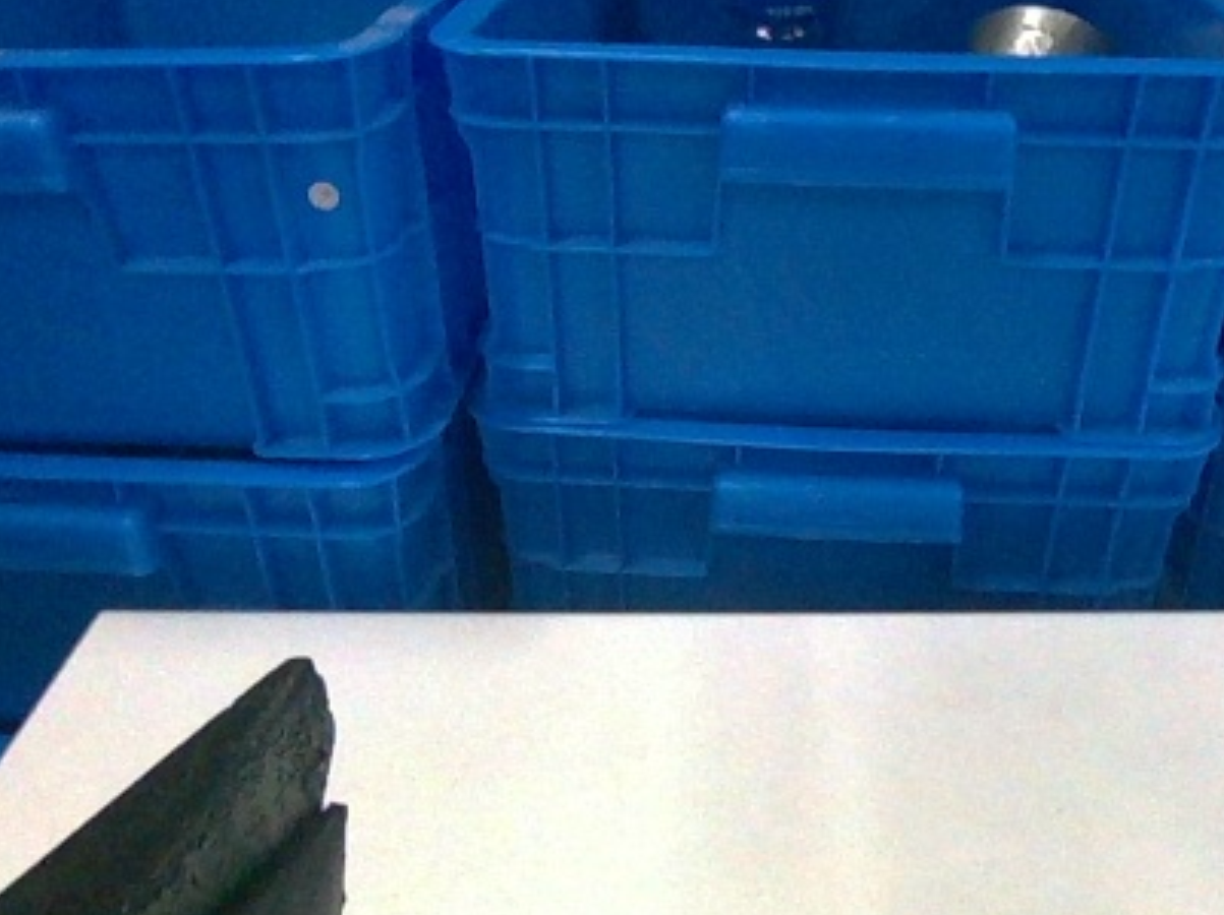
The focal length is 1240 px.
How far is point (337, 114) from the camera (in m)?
0.410
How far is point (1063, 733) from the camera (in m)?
0.436
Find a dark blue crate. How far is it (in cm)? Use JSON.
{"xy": [880, 230], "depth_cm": 45.9}
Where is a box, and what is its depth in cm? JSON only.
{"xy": [630, 516], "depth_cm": 53.3}
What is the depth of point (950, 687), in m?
0.455
